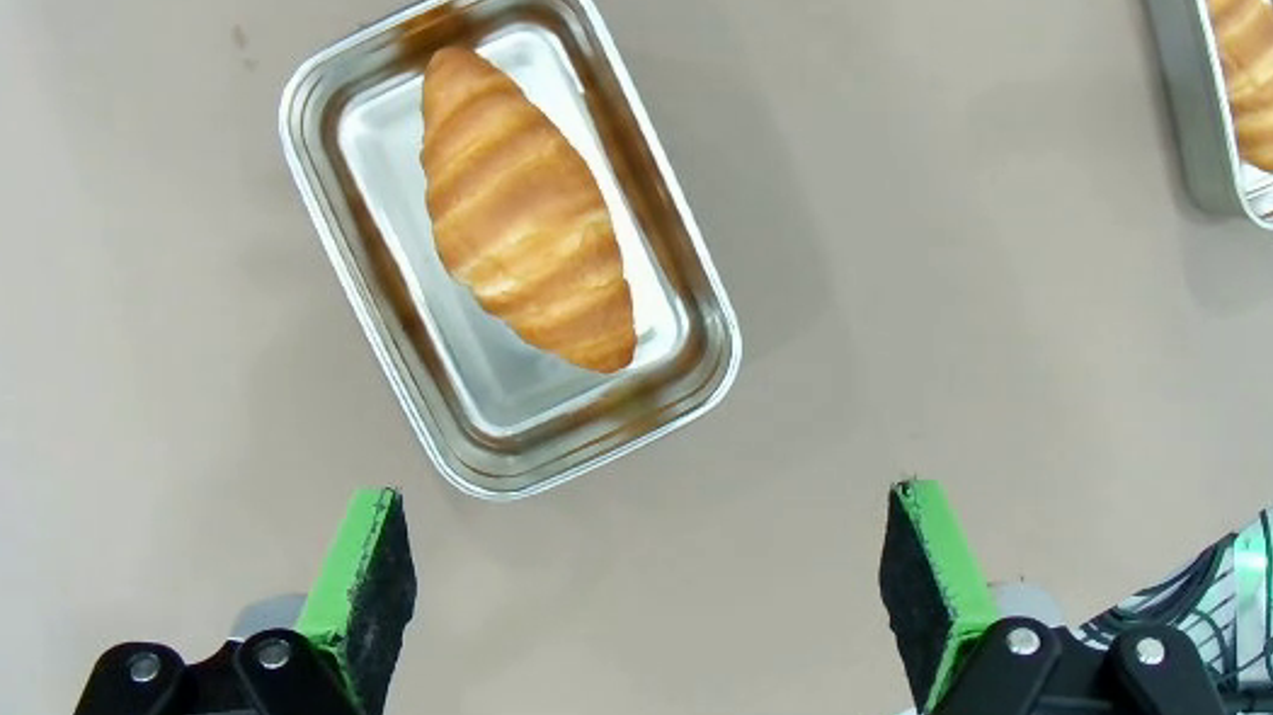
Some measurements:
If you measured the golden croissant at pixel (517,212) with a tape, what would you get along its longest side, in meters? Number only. 0.124
